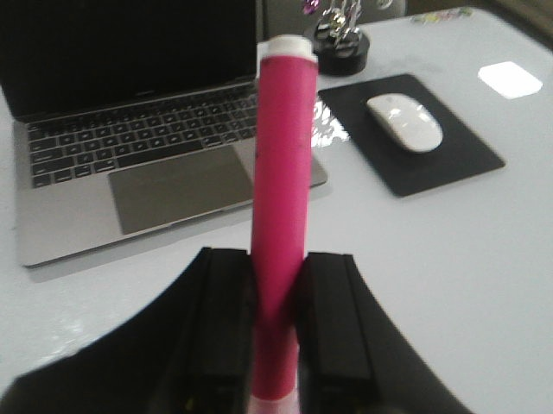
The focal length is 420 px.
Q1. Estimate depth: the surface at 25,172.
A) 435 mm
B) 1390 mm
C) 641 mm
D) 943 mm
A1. A

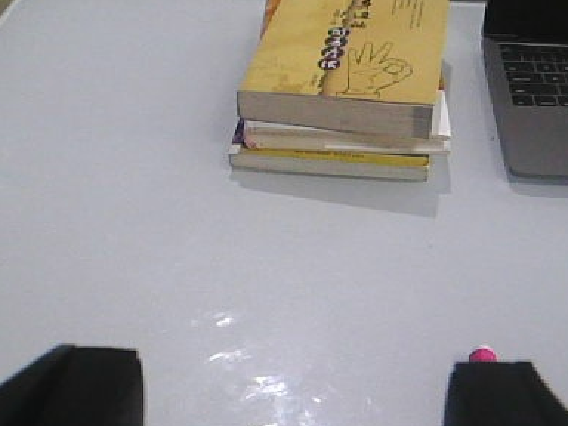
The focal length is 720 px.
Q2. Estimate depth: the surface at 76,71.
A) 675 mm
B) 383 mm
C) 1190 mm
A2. A

